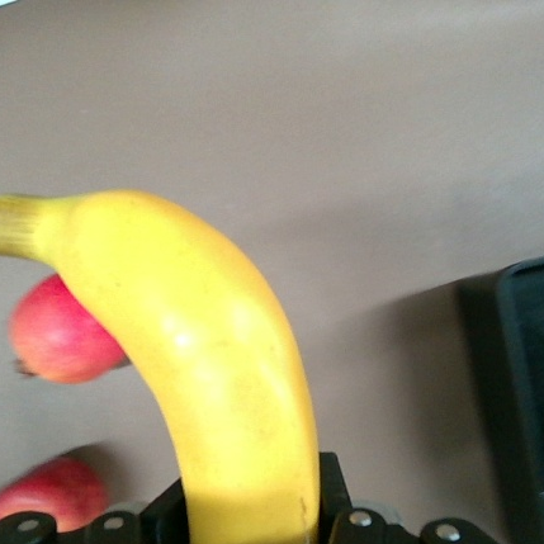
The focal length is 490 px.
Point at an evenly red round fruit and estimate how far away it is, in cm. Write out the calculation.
Position in the image: (61, 345)
Edges: (19, 301), (89, 380)
Apparent size = √((89 − 19)² + (380 − 301)²) = 106 px
Actual size ≈ 6.6 cm
Depth = focal length × actual size ÷ apparent size = 490 × 6.6 ÷ 106 = 30.5 cm
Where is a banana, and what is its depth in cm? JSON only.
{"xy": [197, 320], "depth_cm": 10.8}
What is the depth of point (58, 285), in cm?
30.9
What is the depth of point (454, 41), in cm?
36.4
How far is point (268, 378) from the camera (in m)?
0.110
